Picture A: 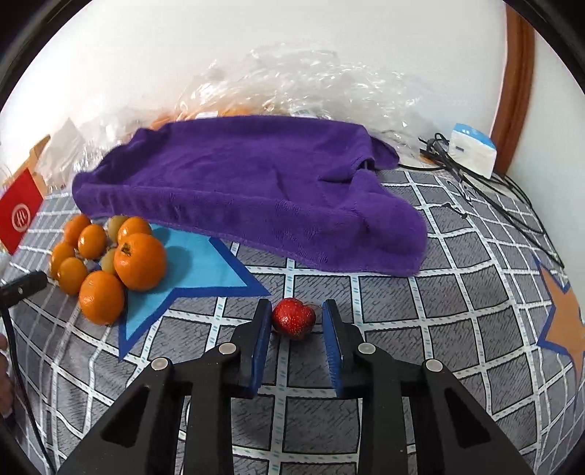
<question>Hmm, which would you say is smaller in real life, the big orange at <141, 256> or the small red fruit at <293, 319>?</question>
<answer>small red fruit</answer>
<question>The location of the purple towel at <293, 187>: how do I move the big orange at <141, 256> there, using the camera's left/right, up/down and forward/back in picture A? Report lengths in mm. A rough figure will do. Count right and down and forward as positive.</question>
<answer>(+98, -62, +84)</answer>
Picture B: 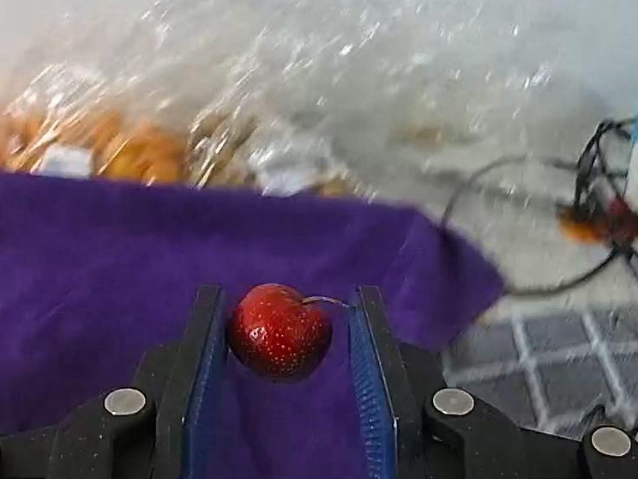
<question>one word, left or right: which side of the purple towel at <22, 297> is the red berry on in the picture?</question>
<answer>right</answer>
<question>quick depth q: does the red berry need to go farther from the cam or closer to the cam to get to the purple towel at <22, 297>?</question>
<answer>farther</answer>
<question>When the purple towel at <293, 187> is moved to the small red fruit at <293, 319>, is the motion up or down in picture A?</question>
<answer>down</answer>
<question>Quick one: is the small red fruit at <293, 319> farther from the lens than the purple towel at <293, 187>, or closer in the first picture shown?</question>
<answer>closer</answer>
